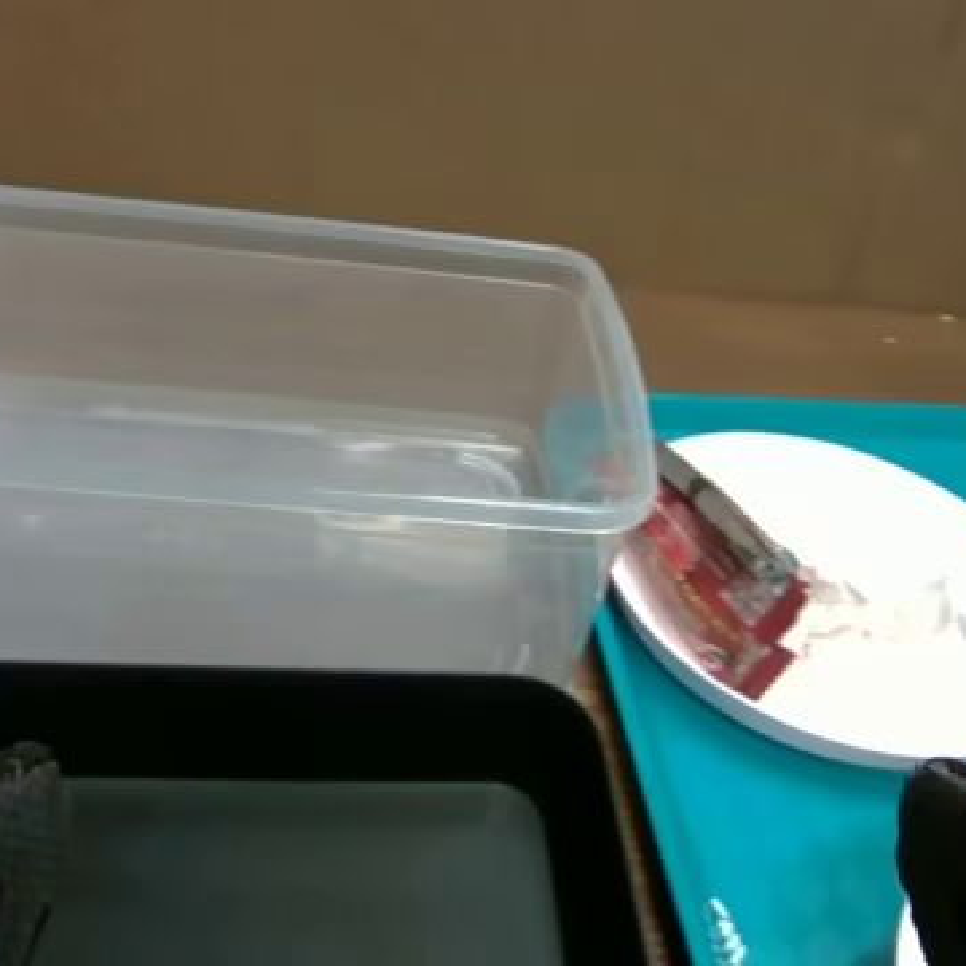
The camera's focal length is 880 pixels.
Prompt: to point at the teal tray at pixel (774, 819) how must the gripper move in left right and up down
Response: Right 9.0 centimetres and down 14.3 centimetres.

Prompt: I need the approach-axis distance from the fingertips to the teal tray at pixel (774, 819).
Response: 12.9 centimetres.

